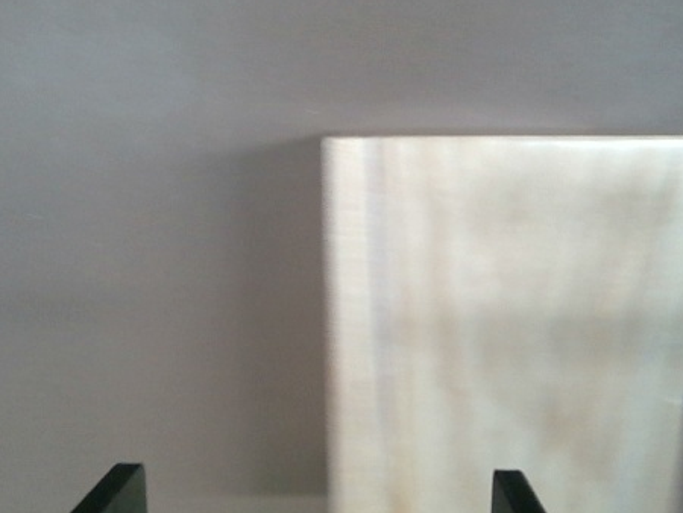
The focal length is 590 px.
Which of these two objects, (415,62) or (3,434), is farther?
(3,434)

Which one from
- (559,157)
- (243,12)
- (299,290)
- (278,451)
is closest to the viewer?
(559,157)

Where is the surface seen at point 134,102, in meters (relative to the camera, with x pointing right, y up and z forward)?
(-0.201, 0.149, 0.581)

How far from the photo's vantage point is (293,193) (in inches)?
23.50

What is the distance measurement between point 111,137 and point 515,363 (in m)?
0.437

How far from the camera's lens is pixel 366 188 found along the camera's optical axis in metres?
0.382

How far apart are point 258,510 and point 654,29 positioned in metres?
0.659

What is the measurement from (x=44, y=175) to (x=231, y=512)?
425 mm

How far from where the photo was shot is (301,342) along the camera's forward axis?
0.631 meters

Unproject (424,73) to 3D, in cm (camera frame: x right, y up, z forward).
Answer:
(7.9, 17.5, 56.8)

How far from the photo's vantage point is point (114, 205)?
0.603 meters

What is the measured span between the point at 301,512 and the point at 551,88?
53.7 cm

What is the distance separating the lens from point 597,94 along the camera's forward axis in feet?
1.868

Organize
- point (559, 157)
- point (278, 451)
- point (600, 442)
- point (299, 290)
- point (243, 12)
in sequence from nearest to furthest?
point (559, 157), point (600, 442), point (243, 12), point (299, 290), point (278, 451)

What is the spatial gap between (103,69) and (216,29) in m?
0.115

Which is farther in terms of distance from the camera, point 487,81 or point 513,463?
point 487,81

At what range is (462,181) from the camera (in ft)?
1.250

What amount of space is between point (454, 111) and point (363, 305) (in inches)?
10.43

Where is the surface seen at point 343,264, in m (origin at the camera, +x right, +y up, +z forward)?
(0.002, -0.006, 0.394)

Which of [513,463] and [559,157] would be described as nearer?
[559,157]

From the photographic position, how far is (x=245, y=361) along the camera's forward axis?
0.638 m

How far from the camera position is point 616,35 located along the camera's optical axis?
557 millimetres

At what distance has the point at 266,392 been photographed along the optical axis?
645 millimetres
